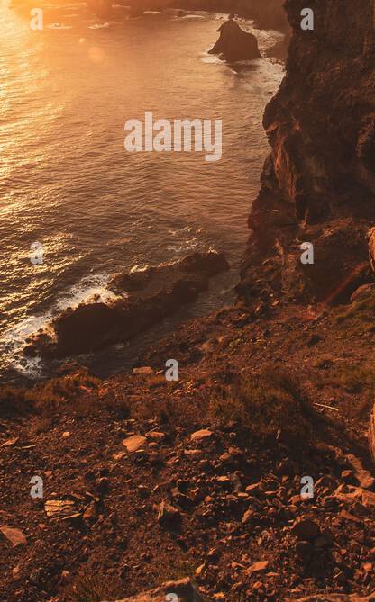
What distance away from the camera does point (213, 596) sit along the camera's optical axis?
39.5 ft

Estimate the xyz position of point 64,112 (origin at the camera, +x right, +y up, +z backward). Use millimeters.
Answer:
(-15632, 23848, -65307)

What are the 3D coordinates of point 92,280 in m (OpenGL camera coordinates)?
(-6.28, 1.54, -36.31)

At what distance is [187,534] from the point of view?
548 inches

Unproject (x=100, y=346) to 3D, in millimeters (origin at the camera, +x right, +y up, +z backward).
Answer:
(-4791, -2274, -31032)

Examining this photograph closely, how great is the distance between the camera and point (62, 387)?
24918 millimetres

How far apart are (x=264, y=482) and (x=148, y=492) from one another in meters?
2.98

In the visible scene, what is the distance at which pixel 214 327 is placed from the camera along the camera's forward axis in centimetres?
3024

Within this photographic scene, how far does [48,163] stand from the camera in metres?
51.8

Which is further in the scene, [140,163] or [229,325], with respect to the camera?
[140,163]

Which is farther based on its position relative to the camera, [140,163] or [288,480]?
[140,163]

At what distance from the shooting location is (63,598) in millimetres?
12409

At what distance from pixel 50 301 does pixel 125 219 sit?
11567mm

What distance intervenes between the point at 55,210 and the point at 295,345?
26.9 metres

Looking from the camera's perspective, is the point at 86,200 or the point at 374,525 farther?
the point at 86,200

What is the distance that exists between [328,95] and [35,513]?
27.4 m

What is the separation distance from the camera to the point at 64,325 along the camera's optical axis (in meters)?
31.5

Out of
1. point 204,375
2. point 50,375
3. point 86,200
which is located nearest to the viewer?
point 204,375

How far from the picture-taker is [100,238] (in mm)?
40700

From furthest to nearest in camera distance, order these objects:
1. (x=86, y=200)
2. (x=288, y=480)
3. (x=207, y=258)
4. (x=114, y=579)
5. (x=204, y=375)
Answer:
1. (x=86, y=200)
2. (x=207, y=258)
3. (x=204, y=375)
4. (x=288, y=480)
5. (x=114, y=579)

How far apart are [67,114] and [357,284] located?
160 ft

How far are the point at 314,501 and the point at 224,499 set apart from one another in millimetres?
2146

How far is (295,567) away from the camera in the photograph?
1264cm
